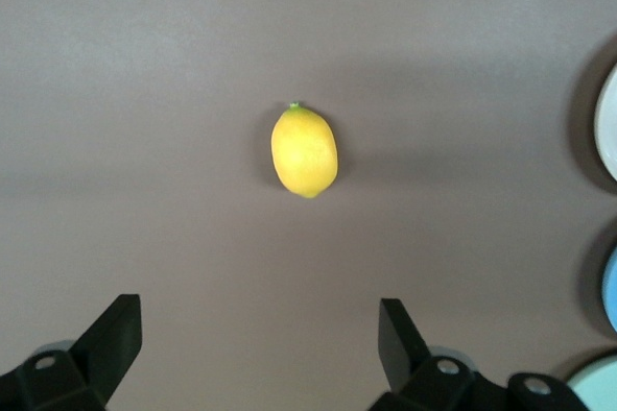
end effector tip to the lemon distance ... 223 millimeters
